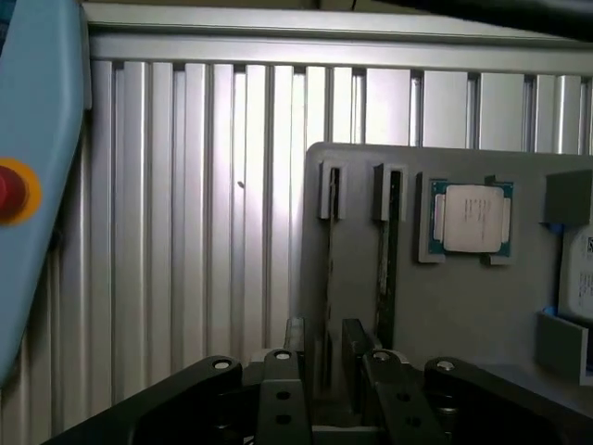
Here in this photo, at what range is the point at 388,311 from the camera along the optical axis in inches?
8.73

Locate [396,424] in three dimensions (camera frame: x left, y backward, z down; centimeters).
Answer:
(-2.0, -7.4, 4.0)

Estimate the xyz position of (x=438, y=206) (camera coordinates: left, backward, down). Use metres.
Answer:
(-0.090, -0.228, -0.013)

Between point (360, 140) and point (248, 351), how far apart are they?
0.163 meters

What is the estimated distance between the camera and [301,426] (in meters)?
0.074

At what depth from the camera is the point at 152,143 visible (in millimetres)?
243

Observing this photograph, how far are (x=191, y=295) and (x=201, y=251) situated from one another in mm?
30

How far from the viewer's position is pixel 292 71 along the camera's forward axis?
24.5 cm

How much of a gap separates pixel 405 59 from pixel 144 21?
0.576ft

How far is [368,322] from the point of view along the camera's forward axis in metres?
0.241

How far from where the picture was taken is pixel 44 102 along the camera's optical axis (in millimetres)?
201

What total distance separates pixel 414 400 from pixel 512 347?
207 millimetres

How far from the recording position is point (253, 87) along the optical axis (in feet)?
0.801

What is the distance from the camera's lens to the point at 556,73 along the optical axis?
250 mm

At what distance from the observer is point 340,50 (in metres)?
0.245

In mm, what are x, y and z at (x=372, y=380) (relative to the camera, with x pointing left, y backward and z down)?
(-20, -94, 40)

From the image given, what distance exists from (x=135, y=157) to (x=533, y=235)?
0.894 ft

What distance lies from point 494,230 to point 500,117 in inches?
3.20
